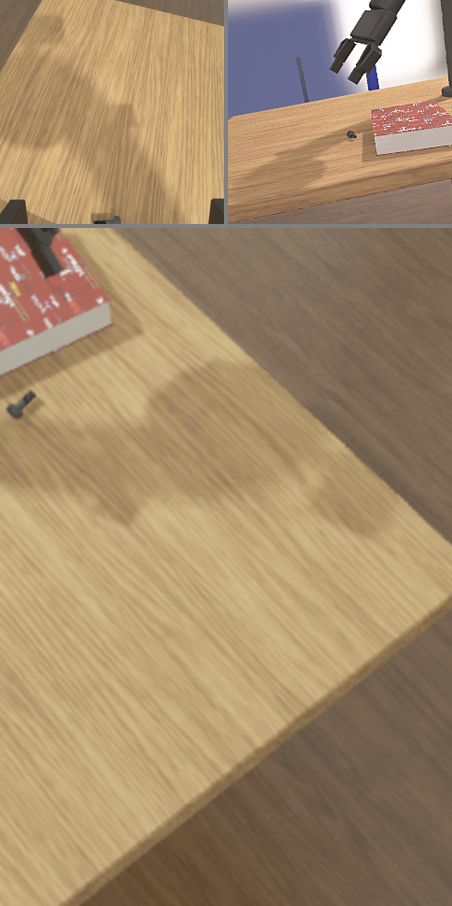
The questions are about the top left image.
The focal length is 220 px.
depth at the bolt near (109, 223):
23.3 centimeters.
the bolt near (109, 223) offset above or below gripper aim (wrist camera):
8.1 centimeters down.
